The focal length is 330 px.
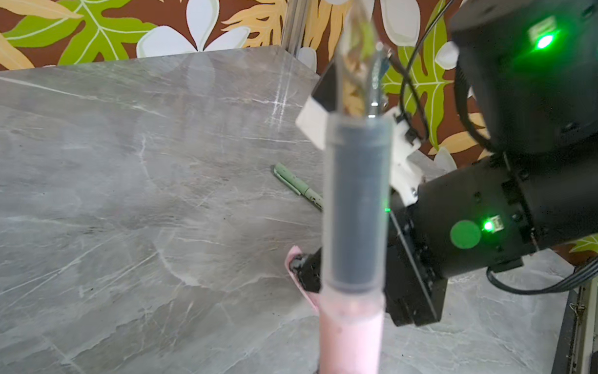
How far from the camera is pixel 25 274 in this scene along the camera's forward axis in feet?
0.968

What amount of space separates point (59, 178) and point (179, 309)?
0.622ft

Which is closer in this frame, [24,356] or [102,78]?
[24,356]

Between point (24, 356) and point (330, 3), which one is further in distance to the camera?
point (330, 3)

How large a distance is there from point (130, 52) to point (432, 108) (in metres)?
0.524

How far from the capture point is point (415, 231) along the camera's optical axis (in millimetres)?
181

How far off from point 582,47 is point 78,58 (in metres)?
0.601

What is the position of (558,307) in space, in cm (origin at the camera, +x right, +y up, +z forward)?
(35.6, -15.4, 39.7)

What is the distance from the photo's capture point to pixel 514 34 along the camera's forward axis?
0.109 meters

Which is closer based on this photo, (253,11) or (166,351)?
(166,351)

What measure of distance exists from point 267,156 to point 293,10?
1.362 ft

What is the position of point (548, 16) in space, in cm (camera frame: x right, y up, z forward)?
(8.3, 5.2, 10.3)

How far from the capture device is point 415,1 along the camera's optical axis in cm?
58.3

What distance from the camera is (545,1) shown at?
10.2cm

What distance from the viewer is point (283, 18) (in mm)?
758

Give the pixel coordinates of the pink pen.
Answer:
(350, 330)

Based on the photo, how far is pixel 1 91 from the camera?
0.446 m

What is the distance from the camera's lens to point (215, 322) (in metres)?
0.296
